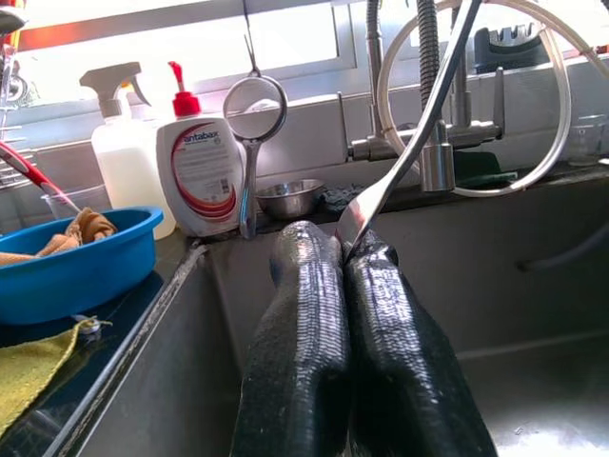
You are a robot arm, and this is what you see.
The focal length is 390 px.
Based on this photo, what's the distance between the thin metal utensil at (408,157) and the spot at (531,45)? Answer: Roughly 52 cm.
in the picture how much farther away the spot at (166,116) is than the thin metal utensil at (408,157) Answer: 33 cm, approximately.
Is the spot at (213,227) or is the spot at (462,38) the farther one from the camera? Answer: I think the spot at (213,227).
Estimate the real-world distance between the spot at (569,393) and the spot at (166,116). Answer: roughly 55 cm
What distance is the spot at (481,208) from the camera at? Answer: Depth: 45 cm.
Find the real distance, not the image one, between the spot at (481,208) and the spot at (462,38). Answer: It comes to 39 cm.
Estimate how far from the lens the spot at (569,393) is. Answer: Maybe 43 cm.
